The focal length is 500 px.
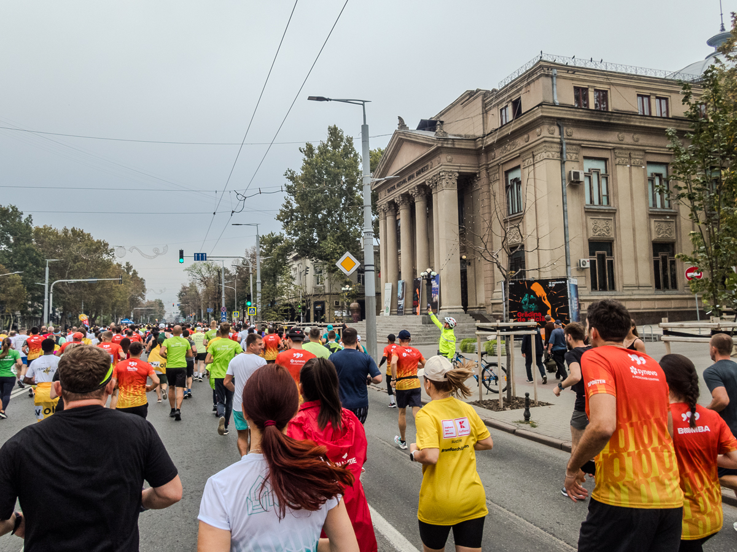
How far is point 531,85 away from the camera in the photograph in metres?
28.2

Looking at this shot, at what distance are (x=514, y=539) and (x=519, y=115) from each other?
28.6 metres

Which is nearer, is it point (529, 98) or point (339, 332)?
point (339, 332)

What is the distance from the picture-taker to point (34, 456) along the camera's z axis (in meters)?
2.18

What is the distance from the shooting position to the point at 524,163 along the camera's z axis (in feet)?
94.1

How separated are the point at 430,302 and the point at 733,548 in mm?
28879

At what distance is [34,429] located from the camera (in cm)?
225

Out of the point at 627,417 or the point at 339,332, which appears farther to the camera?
the point at 339,332

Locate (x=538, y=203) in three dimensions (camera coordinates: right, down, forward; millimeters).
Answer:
(9388, -4009, 27422)

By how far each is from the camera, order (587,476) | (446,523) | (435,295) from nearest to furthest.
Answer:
(446,523) → (587,476) → (435,295)

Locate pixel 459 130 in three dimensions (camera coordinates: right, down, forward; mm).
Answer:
(6494, -10457, 35688)

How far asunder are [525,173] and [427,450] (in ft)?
91.2

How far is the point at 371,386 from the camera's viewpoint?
15.9 m

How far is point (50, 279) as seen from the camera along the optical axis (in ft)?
215

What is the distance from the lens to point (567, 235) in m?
27.0

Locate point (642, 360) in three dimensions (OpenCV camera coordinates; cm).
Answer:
(158, 49, 287)

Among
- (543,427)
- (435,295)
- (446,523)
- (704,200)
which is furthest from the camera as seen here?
(435,295)

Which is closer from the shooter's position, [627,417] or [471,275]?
[627,417]

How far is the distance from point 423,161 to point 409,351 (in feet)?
92.5

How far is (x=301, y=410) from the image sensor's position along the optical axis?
366cm

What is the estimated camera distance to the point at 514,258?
3022 centimetres

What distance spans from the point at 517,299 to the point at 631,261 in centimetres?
1864

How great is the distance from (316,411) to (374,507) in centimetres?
257
